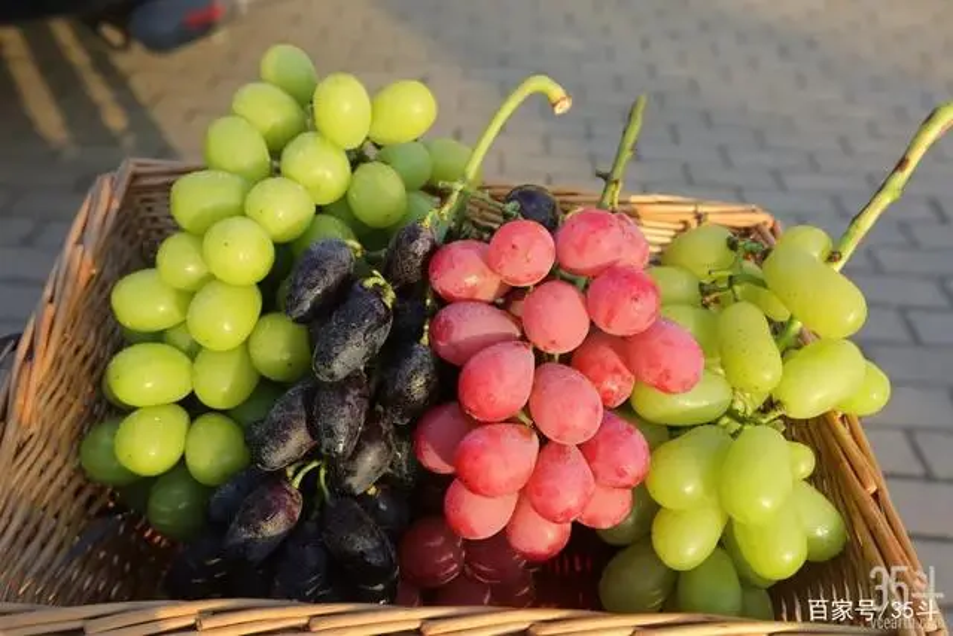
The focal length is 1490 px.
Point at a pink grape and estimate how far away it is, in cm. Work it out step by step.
Position in the image: (469, 329)
Endpoints: (429, 337), (515, 320)
Span in pixels = √((515 − 429)² + (337 − 320)²) = 88 px
Real span ≈ 2.6 cm
Distance = focal length × real span ÷ span in pixels = 1490 × 2.6 ÷ 88 = 44.0 cm
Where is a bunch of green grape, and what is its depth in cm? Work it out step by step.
Position in the image: (246, 273)
Endpoints: (125, 492), (362, 85)
Span in pixels = √((362 − 125)² + (492 − 85)²) = 471 px
Real span ≈ 15.9 cm
Distance = focal length × real span ÷ span in pixels = 1490 × 15.9 ÷ 471 = 50.3 cm
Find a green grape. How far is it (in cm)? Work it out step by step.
Position in the image: (815, 292)
Endpoints: (769, 256), (859, 328)
Span in pixels = √((859 − 769)² + (328 − 256)²) = 115 px
Real span ≈ 3.6 cm
Distance = focal length × real span ÷ span in pixels = 1490 × 3.6 ÷ 115 = 46.6 cm
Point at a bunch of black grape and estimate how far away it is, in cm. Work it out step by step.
Position in the image: (329, 440)
Endpoints: (273, 595), (410, 225)
Span in pixels = √((410 − 273)² + (595 − 225)²) = 395 px
Real span ≈ 11.9 cm
Distance = focal length × real span ÷ span in pixels = 1490 × 11.9 ÷ 395 = 44.9 cm
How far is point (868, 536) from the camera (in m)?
0.46
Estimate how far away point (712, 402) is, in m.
0.47
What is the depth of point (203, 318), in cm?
48.0
